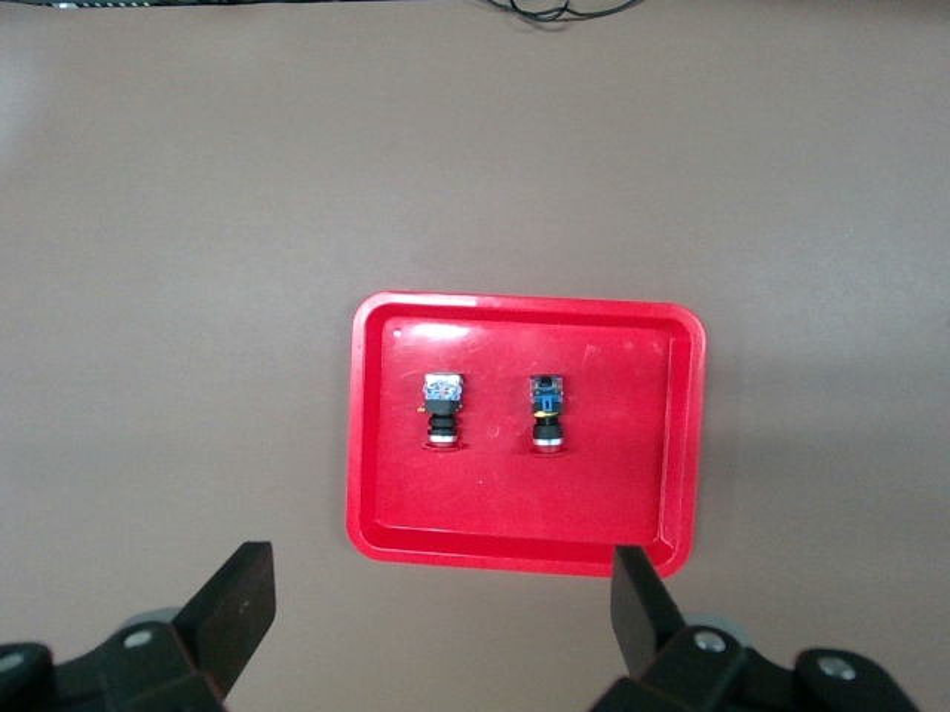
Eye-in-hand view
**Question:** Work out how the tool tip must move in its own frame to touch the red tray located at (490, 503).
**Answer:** right by 21 mm; down by 118 mm; forward by 411 mm

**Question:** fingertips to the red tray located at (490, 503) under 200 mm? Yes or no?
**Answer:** no

